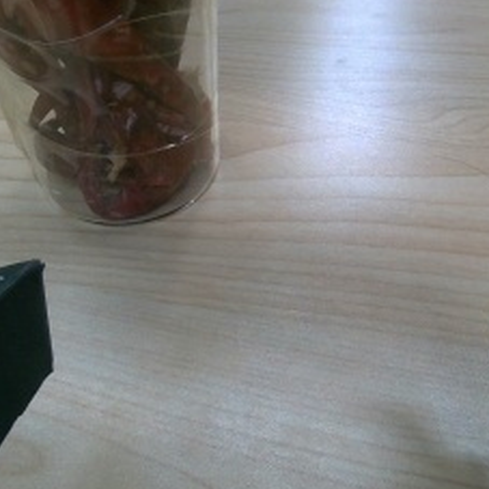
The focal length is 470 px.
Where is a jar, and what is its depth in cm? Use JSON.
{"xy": [98, 54], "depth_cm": 11.0}
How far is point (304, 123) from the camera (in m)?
0.186
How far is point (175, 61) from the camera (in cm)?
12.3
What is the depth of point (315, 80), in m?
0.204
